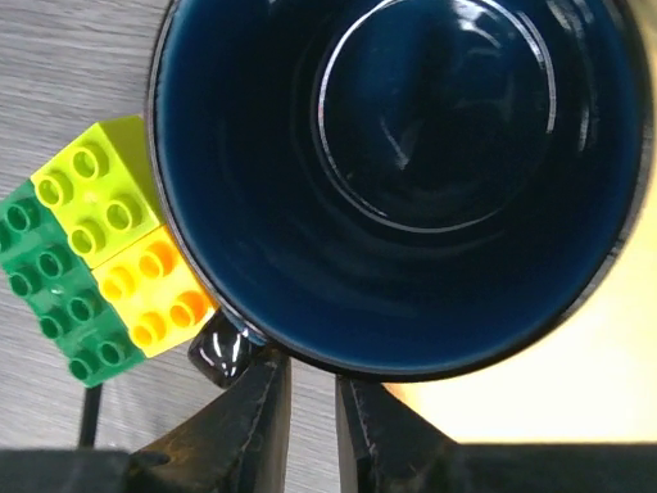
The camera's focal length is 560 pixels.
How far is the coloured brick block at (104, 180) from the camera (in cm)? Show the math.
Actual span ≈ 3.2 cm
Opposite edges: (76, 139), (141, 236)
Span in the image = √((141 - 76)² + (236 - 139)²) = 117 px
Distance from the camera = focal length · actual span / span in the image = 560 · 3.2 / 117 = 15.3 cm
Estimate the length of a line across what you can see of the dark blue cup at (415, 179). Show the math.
Actual span ≈ 9.0 cm
Opposite edges: (158, 179), (644, 179)
Span in the image = 644 - 158 = 486 px
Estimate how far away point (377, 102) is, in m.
0.161
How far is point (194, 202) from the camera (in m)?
0.118
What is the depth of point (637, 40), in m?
0.088
